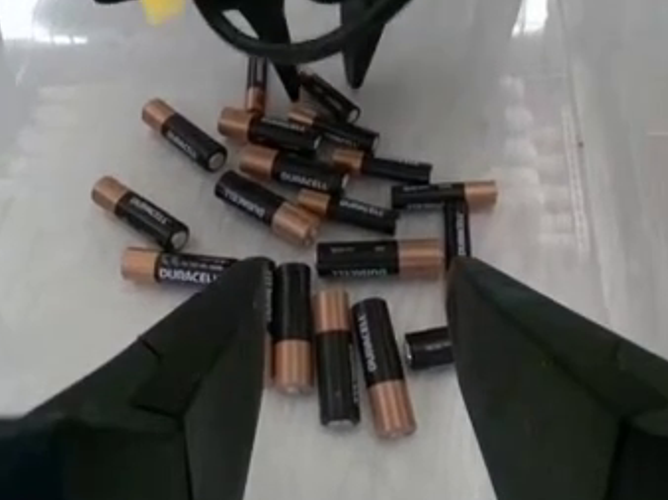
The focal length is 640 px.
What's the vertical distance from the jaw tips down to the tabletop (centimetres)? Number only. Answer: 13.4
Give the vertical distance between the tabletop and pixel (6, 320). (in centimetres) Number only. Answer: 0.0
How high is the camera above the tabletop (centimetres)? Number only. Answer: 23.5
